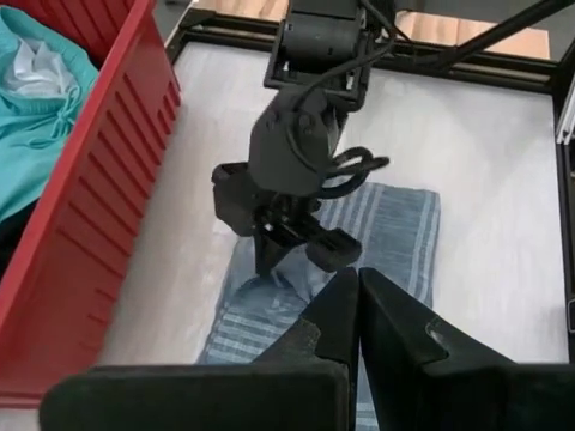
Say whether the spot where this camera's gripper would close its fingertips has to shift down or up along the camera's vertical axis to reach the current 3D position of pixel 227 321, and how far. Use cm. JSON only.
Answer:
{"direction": "down", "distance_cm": 11.7}

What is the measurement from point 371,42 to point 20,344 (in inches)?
15.68

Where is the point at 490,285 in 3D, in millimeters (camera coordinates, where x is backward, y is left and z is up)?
(-516, -284, -98)

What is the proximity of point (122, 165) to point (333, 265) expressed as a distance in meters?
0.30

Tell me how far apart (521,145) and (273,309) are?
0.49 metres

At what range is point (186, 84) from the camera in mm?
742

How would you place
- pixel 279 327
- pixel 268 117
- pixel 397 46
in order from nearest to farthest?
1. pixel 268 117
2. pixel 279 327
3. pixel 397 46

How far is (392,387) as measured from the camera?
0.07 m

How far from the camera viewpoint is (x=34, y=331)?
366 millimetres

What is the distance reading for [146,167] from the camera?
0.56 metres

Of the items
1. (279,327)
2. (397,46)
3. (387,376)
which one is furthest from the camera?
(397,46)

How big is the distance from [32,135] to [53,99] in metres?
0.06

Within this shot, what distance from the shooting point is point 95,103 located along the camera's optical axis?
410mm

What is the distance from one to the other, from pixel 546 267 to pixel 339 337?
58.4 centimetres

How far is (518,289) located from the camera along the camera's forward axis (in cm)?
51.0

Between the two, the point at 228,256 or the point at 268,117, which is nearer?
the point at 268,117

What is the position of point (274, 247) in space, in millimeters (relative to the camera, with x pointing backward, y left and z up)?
(-397, 12, -32)

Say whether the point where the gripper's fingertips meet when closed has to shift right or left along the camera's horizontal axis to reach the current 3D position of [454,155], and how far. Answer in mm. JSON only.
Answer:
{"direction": "right", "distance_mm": 261}

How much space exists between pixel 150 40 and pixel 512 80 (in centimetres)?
61.1

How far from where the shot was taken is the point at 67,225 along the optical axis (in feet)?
1.30

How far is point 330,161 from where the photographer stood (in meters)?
0.28

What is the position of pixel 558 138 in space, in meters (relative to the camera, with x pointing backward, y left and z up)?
(-0.623, -0.464, 0.133)

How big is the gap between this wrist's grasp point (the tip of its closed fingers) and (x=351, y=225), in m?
0.47

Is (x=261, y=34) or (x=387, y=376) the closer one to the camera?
(x=387, y=376)

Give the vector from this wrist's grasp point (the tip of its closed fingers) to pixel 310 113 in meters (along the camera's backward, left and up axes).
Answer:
(-0.168, 0.003, 0.093)

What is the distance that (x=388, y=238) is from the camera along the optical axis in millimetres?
559

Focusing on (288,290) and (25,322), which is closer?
(25,322)
